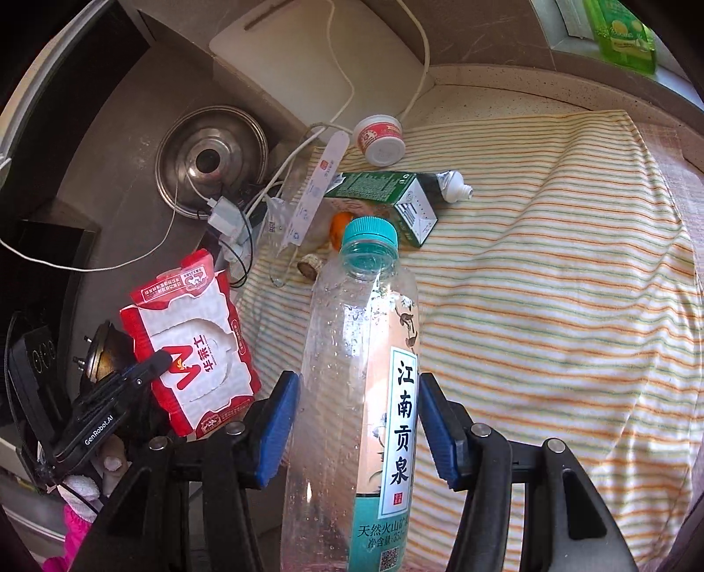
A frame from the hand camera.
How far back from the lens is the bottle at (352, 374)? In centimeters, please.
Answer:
9.5 centimeters
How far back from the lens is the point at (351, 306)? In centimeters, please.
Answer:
10.8 centimeters
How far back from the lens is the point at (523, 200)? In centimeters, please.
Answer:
20.2 centimeters
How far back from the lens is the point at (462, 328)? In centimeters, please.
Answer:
18.7 centimeters
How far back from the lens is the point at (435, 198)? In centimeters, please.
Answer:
23.9 centimeters
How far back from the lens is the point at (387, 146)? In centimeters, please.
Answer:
30.6 centimeters
